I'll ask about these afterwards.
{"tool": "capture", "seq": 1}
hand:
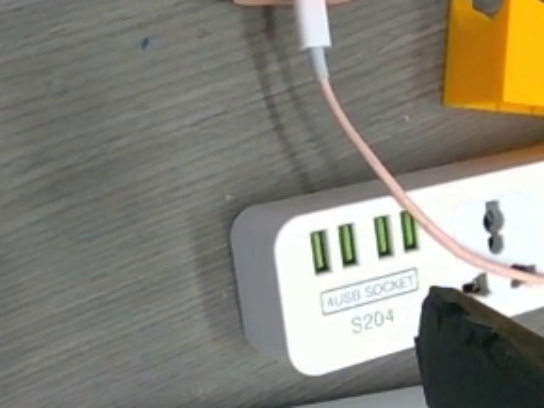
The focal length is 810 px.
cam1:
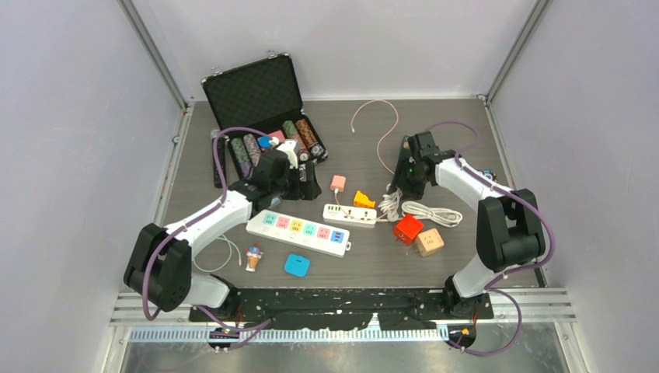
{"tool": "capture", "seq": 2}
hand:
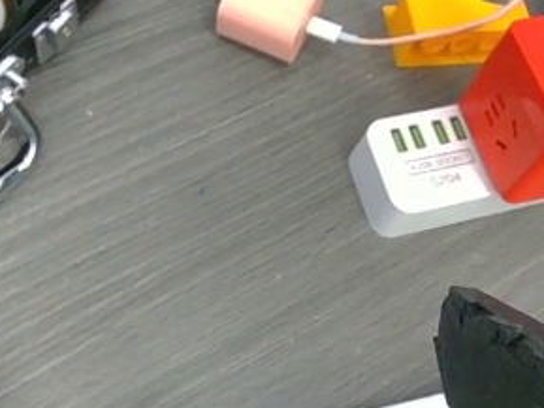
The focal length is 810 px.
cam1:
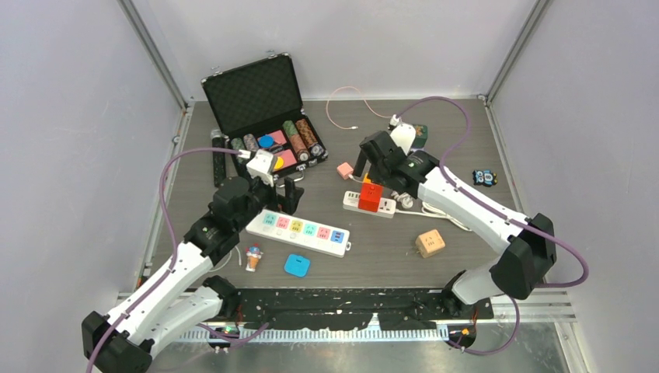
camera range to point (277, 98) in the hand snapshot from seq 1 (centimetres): 26.2
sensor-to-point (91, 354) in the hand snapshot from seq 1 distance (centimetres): 24.1
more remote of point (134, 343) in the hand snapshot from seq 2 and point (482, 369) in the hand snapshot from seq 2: point (134, 343) in the hand snapshot from seq 2
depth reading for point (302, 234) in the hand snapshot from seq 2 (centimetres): 38.8
